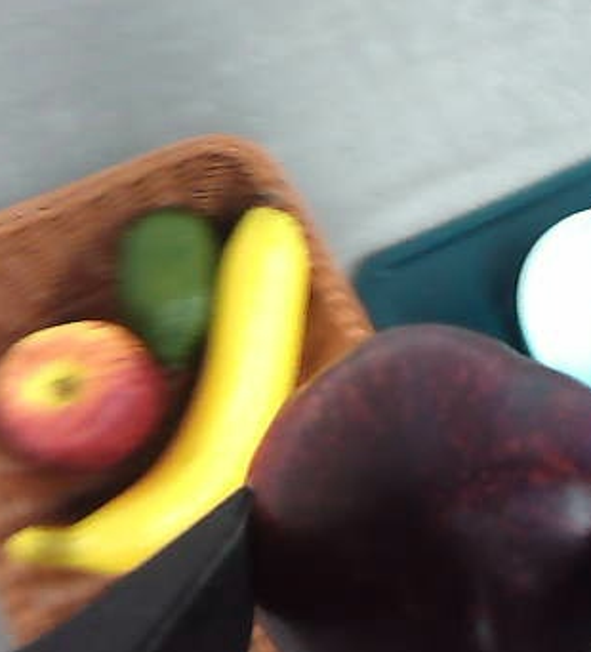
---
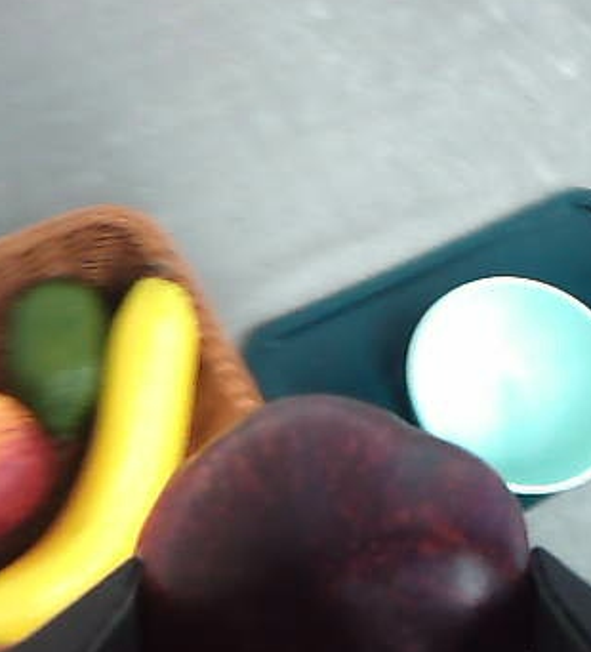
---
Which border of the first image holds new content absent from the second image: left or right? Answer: Left
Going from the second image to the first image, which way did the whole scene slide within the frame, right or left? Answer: Right
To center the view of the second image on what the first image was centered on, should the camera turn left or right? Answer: Left
